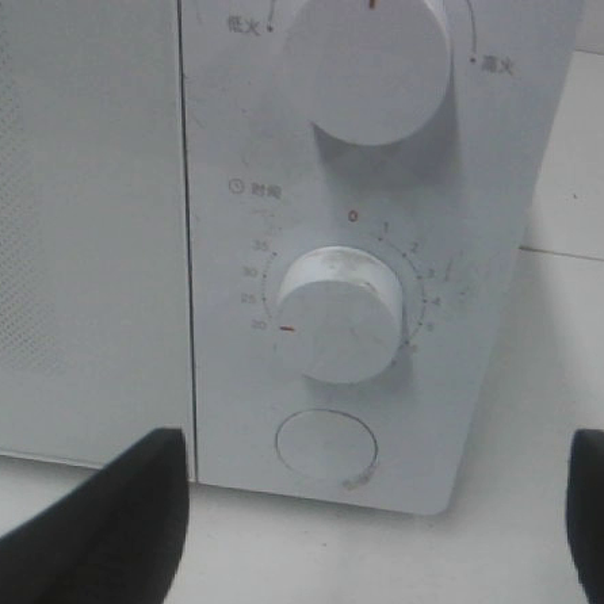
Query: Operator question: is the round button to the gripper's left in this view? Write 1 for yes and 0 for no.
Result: 1
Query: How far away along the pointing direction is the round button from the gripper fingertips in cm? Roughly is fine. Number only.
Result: 10
